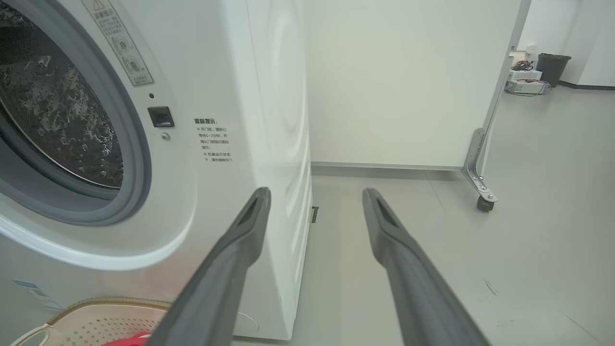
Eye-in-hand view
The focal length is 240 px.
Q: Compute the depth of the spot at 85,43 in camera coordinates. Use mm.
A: I'd estimate 211 mm.
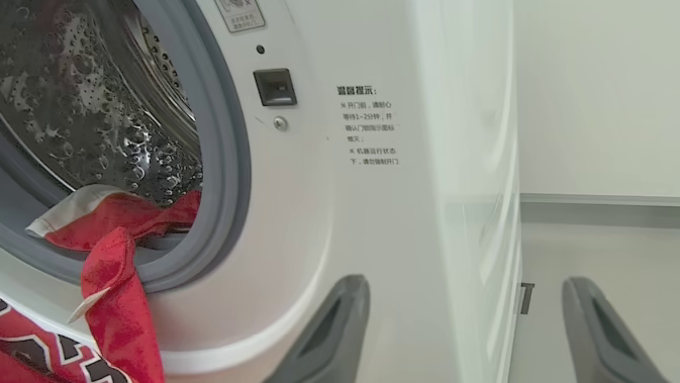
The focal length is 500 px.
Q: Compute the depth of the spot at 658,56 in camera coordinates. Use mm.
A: I'd estimate 756 mm.
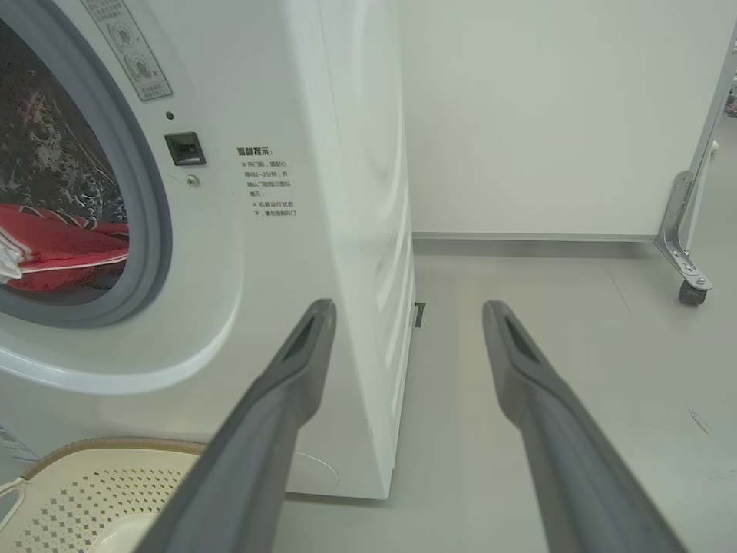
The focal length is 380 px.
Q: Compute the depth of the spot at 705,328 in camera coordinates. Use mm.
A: I'd estimate 688 mm.
